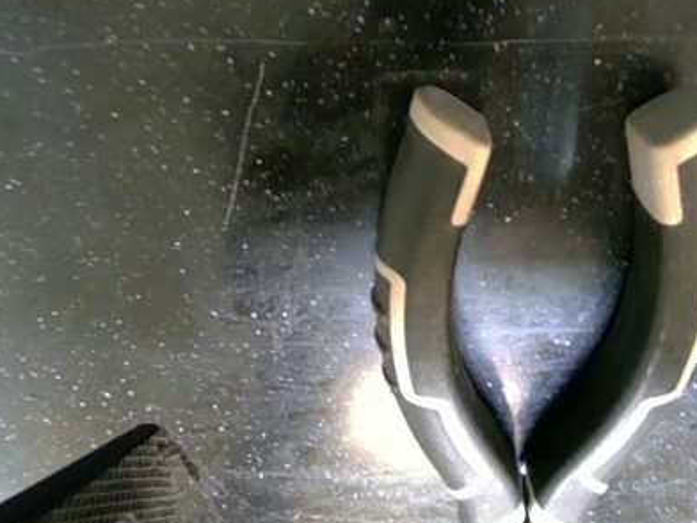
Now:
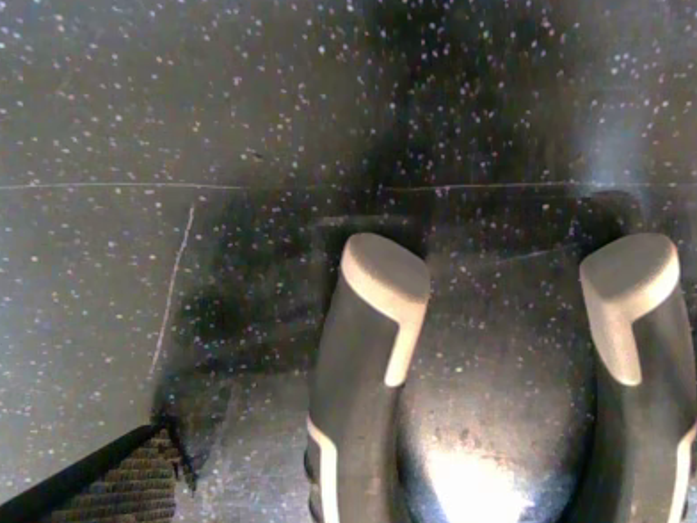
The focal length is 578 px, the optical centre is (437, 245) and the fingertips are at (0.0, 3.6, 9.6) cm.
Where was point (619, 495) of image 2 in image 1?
[651, 325]
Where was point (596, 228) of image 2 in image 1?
[643, 83]
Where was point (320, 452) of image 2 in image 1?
[390, 287]
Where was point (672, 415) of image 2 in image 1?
out of view
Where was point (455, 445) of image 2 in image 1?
[501, 290]
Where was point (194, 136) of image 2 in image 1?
out of view
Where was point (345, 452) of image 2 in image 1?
[413, 287]
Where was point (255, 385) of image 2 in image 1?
[320, 234]
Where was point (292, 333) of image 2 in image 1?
[355, 185]
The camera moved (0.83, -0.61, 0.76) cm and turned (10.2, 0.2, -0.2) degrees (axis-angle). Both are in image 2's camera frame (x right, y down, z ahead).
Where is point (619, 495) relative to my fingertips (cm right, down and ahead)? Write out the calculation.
Match in image 1: (651, 325)
Lens distortion: small
Without the rotation = (651, 325) rotated by (-10.2, -0.2, 0.2) degrees = (657, 434)
Disparity in y = 434 - 495 = -61 px
Pixels from centre = 434 - 245 = 189 px
Depth = (focal length * move down - pixels from centre * move ahead) / disparity = (578 * (-0.61) - 189 * 0.76) / (-61) = (-352.58 - 143.64) / (-61) = -496.22 / (-61) = 8.1 cm
Right of the camera = (x - centre x) * depth / focal length = (619 - 437) * 8.1 / 578 = 2.6 cm
Down from the camera = (y - centre y) * depth / focal length = (495 - 245) * 8.1 / 578 = 3.5 cm
From the fingertips = (right, down, depth) - fingertips = (2.6, 3.5, 8.1) - (0.0, 3.6, 9.6) = (2.6, -0.1, -1.5) cm
Would the fingertips close on that exact spot? maybe
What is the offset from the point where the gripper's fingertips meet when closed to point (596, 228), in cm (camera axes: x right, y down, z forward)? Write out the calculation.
Match in image 1: (643, 83)
Lens distortion: small
Without the rotation = (643, 83) rotated by (-10.2, -0.2, 0.2) degrees = (634, 191)
Disparity in x = 634 - 596 = 38 px
Pixels from centre = 634 - 437 = 197 px
Depth = (focal length * move right - pixels from centre * move ahead) / disparity = (578 * 0.83 - 197 * 0.76) / 38 = (479.74 - 149.72) / 38 = 330.02 / 38 = 8.7 cm
Right of the camera = (x - centre x) * depth / focal length = (596 - 437) * 8.7 / 578 = 2.4 cm
Down from the camera = (y - centre y) * depth / focal length = (228 - 245) * 8.7 / 578 = -0.3 cm
From the fingertips = (right, down, depth) - fingertips = (2.4, -0.3, 8.7) - (0.0, 3.6, 9.6) = (2.4, -3.9, -0.9) cm
Would the fingertips close on that exact spot? no
